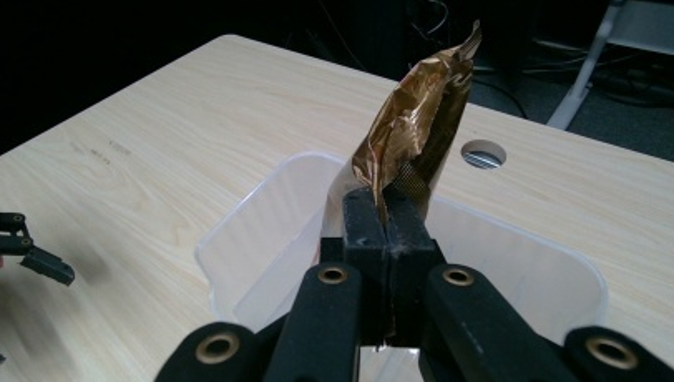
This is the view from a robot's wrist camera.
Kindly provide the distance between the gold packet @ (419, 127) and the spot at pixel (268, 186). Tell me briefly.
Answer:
My estimate is 21.1 cm.
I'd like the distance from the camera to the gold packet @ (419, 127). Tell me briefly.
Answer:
I'd say 9.7 cm.
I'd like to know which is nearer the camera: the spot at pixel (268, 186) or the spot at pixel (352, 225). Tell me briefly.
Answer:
Should be the spot at pixel (352, 225).
